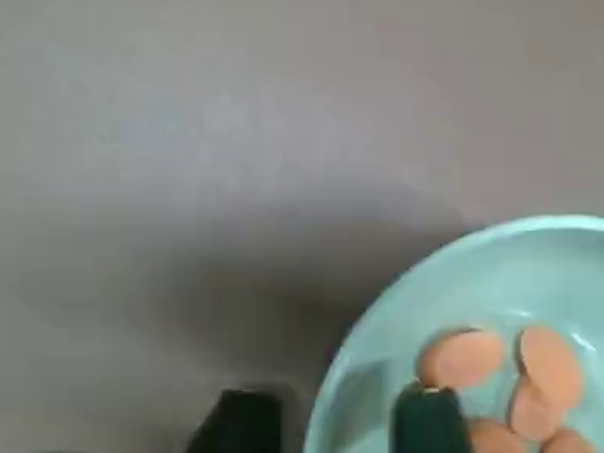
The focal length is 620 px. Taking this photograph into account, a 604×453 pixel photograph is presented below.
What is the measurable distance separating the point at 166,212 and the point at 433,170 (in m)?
0.08

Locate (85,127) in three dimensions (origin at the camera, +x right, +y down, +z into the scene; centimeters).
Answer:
(-6.2, -2.8, 18.6)

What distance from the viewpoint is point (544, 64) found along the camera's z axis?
0.19m

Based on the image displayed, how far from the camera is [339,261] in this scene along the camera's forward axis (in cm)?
18.7

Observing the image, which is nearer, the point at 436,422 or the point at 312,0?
the point at 436,422

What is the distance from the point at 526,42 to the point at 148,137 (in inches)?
4.70

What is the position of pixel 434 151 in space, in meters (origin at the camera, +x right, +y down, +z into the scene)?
(0.041, -0.023, 0.186)

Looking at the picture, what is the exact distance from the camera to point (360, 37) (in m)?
0.19

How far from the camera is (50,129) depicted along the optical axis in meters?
0.19

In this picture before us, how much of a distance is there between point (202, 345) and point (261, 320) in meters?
0.02

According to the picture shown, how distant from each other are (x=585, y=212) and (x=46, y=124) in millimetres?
165

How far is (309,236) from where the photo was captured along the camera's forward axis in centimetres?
18.6

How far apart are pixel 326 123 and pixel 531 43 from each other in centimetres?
7.0

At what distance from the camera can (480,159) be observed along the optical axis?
18.7 cm

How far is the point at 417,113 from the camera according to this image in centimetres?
18.6

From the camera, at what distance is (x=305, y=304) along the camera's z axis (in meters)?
0.19

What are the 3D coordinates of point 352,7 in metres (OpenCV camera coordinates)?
(0.015, -0.067, 0.186)

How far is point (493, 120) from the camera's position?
18.7cm

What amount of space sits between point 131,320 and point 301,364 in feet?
0.17

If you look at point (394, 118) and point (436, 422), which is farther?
point (394, 118)
